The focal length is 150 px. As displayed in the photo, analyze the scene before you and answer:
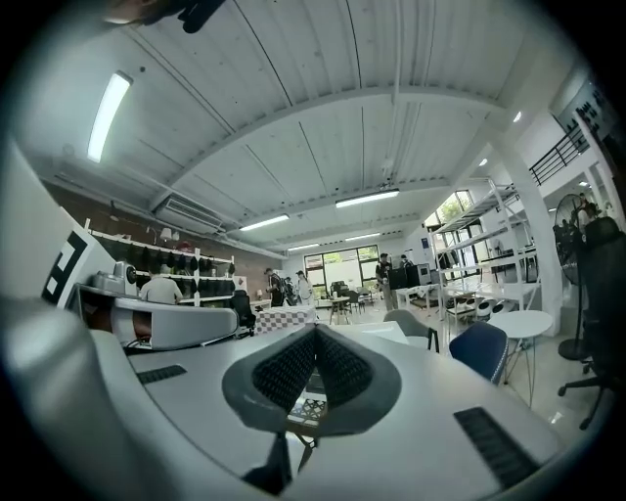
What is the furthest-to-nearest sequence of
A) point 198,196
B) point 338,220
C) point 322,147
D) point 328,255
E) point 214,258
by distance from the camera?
point 328,255 > point 338,220 > point 214,258 > point 198,196 > point 322,147

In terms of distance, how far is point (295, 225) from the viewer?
4.347 m

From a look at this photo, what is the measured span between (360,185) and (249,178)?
81.81 inches

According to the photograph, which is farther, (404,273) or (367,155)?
(404,273)

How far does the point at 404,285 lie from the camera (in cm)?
291.9

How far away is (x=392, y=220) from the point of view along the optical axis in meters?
4.399

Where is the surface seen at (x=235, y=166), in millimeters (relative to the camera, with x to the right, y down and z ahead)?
(-1224, -1272, 1901)

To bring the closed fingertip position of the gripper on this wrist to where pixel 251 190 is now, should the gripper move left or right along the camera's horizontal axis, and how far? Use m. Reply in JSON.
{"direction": "left", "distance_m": 1.186}

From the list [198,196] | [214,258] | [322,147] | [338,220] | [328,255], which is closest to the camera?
[322,147]

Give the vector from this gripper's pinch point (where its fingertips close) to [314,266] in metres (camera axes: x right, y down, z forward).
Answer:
(-0.037, 0.486, 4.752)

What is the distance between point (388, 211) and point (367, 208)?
793 millimetres

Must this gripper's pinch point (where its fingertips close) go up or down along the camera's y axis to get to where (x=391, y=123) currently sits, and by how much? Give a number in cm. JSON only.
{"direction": "up", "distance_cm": 169.6}

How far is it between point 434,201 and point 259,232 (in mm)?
5146

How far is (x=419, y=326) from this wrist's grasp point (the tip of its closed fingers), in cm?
155.2

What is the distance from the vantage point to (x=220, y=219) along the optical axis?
308.9 cm

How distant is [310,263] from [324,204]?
237.2 centimetres

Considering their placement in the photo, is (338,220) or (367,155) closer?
(367,155)

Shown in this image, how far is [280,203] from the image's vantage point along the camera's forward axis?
3.085 metres

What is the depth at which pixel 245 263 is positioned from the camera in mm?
4425

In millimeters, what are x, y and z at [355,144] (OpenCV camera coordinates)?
(565, -1512, 1796)

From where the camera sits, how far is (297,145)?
175.3 centimetres

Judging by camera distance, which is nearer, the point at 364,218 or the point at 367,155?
the point at 367,155

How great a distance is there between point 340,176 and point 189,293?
3.452 m

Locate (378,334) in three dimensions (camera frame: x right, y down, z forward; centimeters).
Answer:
(25.1, 33.8, 52.3)

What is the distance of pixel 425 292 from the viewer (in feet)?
8.297

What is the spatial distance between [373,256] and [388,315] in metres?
3.686

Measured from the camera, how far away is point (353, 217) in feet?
13.960
